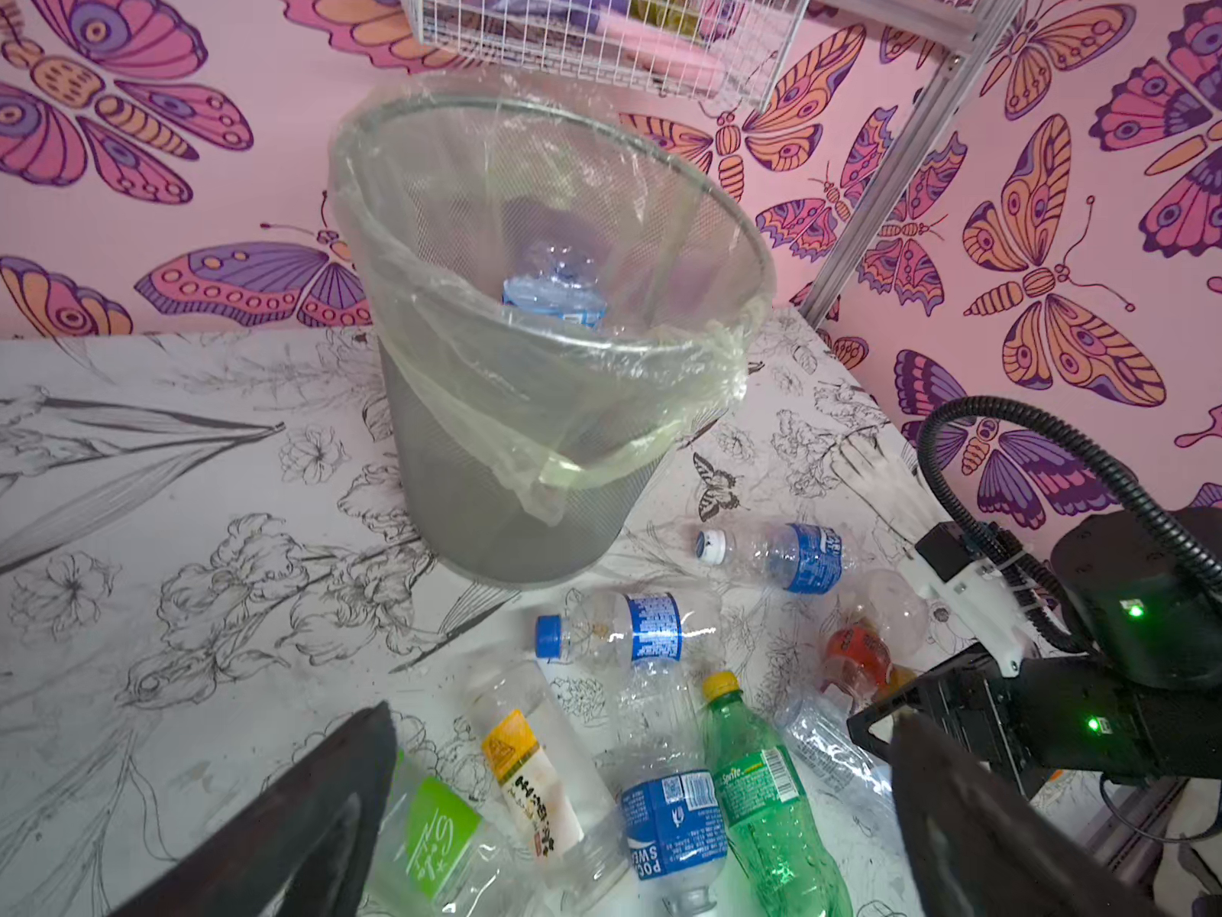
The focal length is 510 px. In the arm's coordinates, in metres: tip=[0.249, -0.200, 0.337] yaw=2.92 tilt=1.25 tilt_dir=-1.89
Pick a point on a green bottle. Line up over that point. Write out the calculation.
Green bottle: at (787, 864)
Spot straight below the gripper: (489, 907)
Offset right in the image ≈ 0.182 m
Offset up in the image ≈ 0.020 m
Image right, in the arm's axes = (cos(yaw), sin(yaw)) = (cos(2.92), sin(2.92)) = (-0.976, 0.220)
Image up, in the arm's axes = (-sin(yaw), cos(yaw)) = (-0.220, -0.976)
Move = offset right * image right + offset up * image up = 0.182 * (-0.976, 0.220) + 0.020 * (-0.220, -0.976) = (-0.182, 0.021) m
Target = tip + move = (0.249, -0.200) + (-0.182, 0.021) = (0.067, -0.179) m
Distance to move = sqrt((-0.182)^2 + 0.021^2) = 0.183 m
Lined up to begin with (within 0.02 m)? 0.183 >= 0.02, so no
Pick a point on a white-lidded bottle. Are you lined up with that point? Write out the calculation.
White-lidded bottle: at (558, 800)
Spot straight below the gripper: (489, 907)
Offset right in the image ≈ 0.028 m
Offset up in the image ≈ 0.045 m
Image right, in the arm's axes = (cos(yaw), sin(yaw)) = (cos(2.92), sin(2.92)) = (-0.976, 0.220)
Image up, in the arm's axes = (-sin(yaw), cos(yaw)) = (-0.220, -0.976)
Move = offset right * image right + offset up * image up = 0.028 * (-0.976, 0.220) + 0.045 * (-0.220, -0.976) = (-0.037, -0.038) m
Target = tip + move = (0.249, -0.200) + (-0.037, -0.038) = (0.212, -0.238) m
Distance to move = sqrt((-0.037)^2 + (-0.038)^2) = 0.053 m
Lined up (within 0.02 m)? 0.053 >= 0.02, so no
